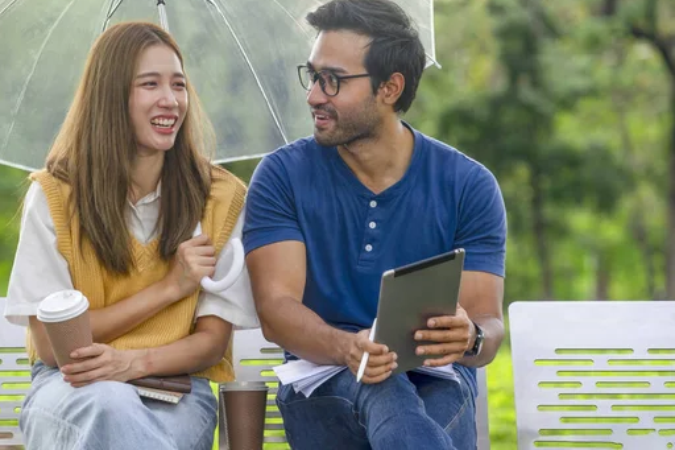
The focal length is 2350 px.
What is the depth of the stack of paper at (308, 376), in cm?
783.6
